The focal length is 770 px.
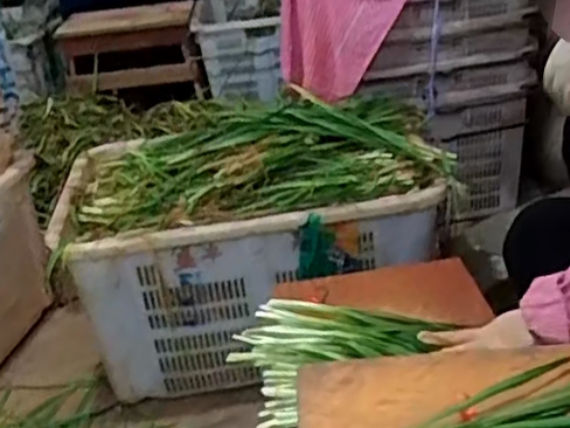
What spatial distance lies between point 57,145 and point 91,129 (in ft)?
0.355

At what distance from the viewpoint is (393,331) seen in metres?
0.896

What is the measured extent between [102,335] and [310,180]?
444mm

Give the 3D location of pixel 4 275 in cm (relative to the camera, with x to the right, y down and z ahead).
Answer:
(-54.2, 11.8, 149.3)

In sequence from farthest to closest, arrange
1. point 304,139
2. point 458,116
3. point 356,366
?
point 458,116 > point 304,139 > point 356,366

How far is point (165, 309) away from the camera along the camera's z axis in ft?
4.146

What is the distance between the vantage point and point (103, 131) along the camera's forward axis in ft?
6.640

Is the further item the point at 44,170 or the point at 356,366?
the point at 44,170

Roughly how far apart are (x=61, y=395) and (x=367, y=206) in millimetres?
666

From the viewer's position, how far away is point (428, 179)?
119.7cm

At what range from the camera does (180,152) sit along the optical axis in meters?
1.315

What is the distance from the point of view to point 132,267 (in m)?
1.217

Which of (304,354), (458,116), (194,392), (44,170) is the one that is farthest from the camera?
(44,170)

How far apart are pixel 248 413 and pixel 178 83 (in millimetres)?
1210

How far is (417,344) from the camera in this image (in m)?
0.882

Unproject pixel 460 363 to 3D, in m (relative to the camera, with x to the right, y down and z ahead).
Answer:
(0.164, 0.139, 0.711)

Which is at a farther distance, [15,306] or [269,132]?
[15,306]

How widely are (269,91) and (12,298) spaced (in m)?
1.036

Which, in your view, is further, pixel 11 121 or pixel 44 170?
pixel 44 170

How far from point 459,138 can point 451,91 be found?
0.117 meters

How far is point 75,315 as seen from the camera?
158.4cm

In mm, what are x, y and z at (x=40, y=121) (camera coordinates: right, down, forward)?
(-654, -248, 2063)

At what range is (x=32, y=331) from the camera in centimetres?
155.5
